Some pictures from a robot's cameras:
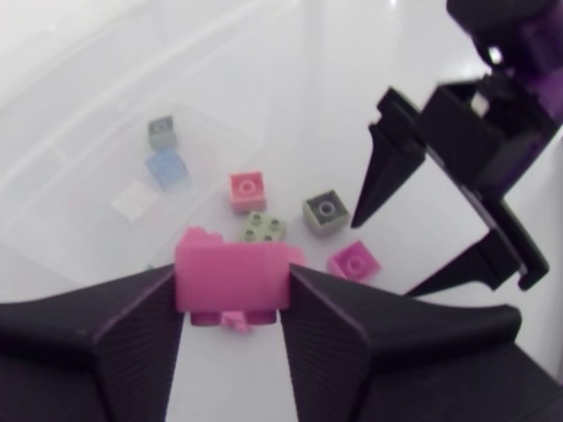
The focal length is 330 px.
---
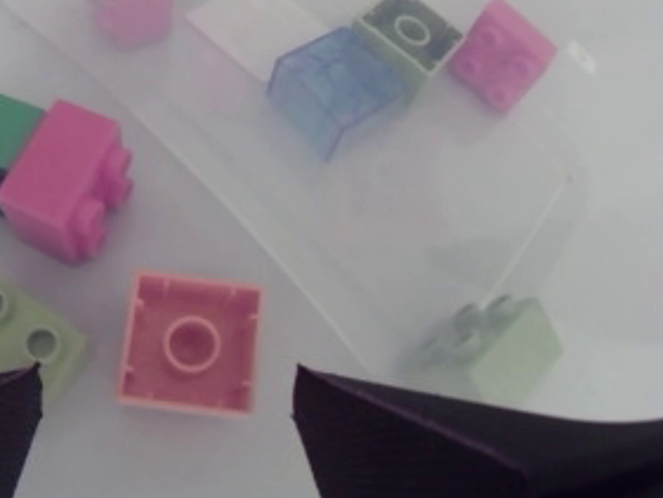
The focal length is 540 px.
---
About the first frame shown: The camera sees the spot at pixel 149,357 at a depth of 6.4 cm.
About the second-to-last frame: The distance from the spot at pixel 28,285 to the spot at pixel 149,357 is 29.5 cm.
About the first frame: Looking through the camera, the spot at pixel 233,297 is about 9.3 cm away.
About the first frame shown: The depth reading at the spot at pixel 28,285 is 25.4 cm.
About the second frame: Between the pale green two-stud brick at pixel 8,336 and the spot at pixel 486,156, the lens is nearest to the pale green two-stud brick at pixel 8,336.
